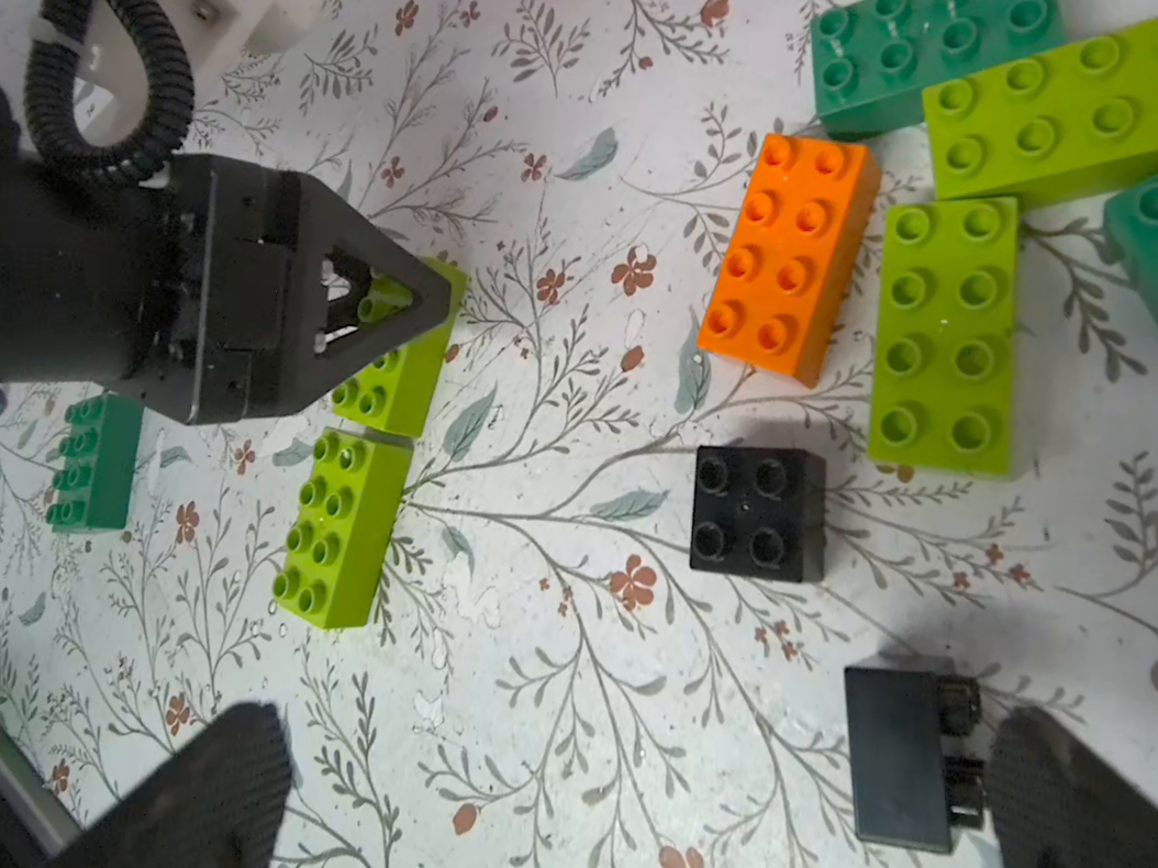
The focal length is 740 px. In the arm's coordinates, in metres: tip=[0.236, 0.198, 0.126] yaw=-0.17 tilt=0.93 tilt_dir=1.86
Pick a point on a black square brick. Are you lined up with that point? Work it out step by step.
Black square brick: at (902, 756)
Where the gripper would land, going straight down: (838, 698)
Offset right in the picture ≈ 0.013 m
Offset up in the picture ≈ -0.009 m
Picture right, in the arm's axes = (cos(yaw), sin(yaw)) = (cos(-0.17), sin(-0.17)) = (0.986, -0.169)
Picture up, in the arm's axes = (-sin(yaw), cos(yaw)) = (0.169, 0.986)
Move = offset right × picture right + offset up × picture up = 0.013 × (0.986, -0.169) + (-0.009) × (0.169, 0.986) = (0.011, -0.011) m
New position = tip + move = (0.236, 0.198) + (0.011, -0.011) = (0.247, 0.187) m
Length of the move = √(0.011² + (-0.011)²) = 0.016 m
Lined up (within 0.02 m)? 0.016 < 0.02, so yes
